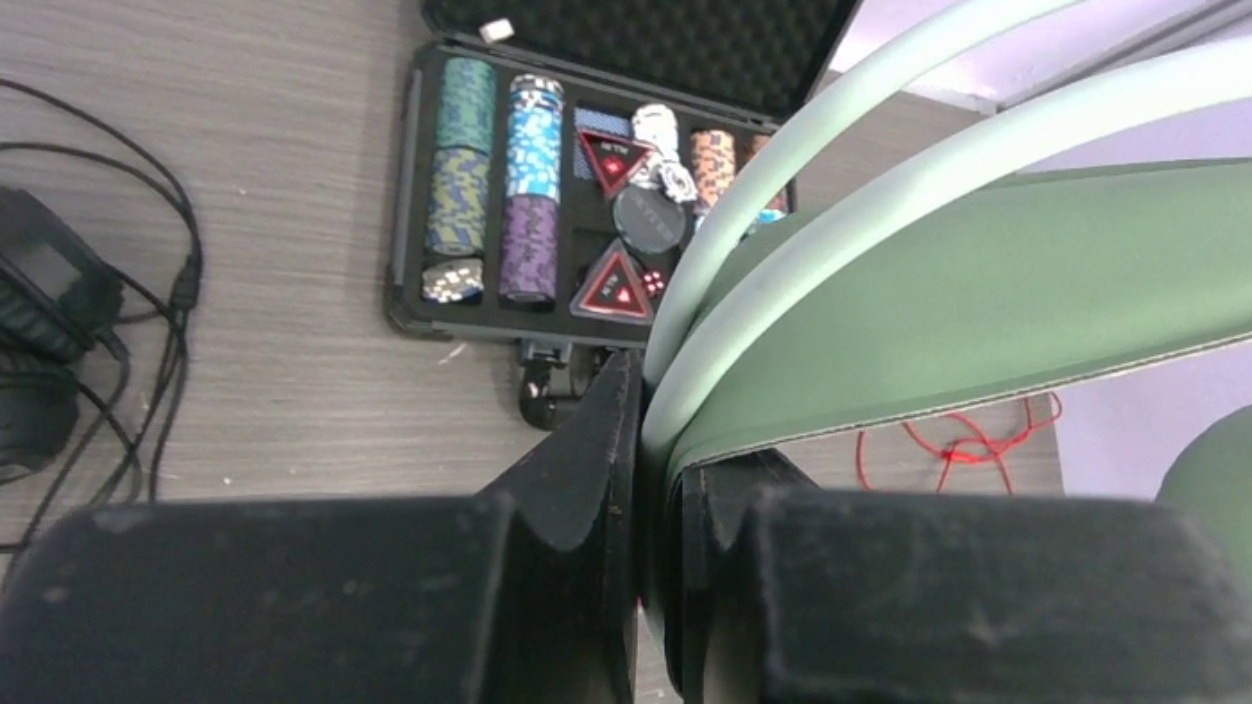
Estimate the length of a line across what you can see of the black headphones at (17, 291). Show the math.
True size ≈ 14.4 cm
Endpoints: (17, 190), (17, 477)
Size in pixels = 477 - 190 = 287 px
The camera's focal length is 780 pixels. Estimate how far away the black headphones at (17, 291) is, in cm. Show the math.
Depth = focal length · true size / size in pixels = 780 · 14.4 / 287 = 39.1 cm
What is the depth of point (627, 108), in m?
0.625
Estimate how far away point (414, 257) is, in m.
0.510
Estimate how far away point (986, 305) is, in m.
0.093
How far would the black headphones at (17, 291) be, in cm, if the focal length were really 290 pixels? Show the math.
Depth = focal length · true size / size in pixels = 290 · 14.4 / 287 = 14.6 cm
